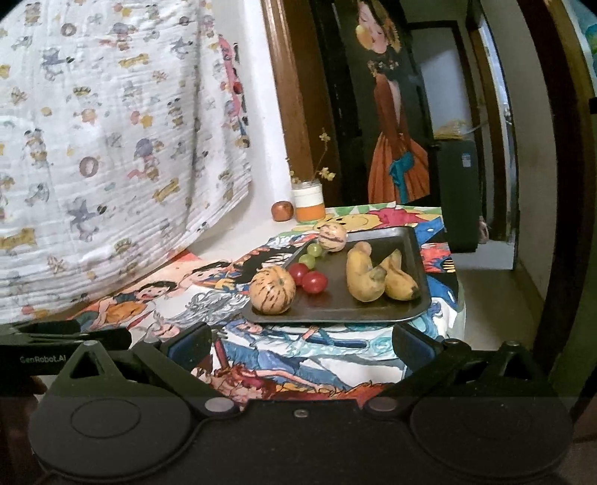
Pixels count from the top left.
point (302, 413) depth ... 53 mm
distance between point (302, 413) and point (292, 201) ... 852 mm
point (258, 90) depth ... 770 mm
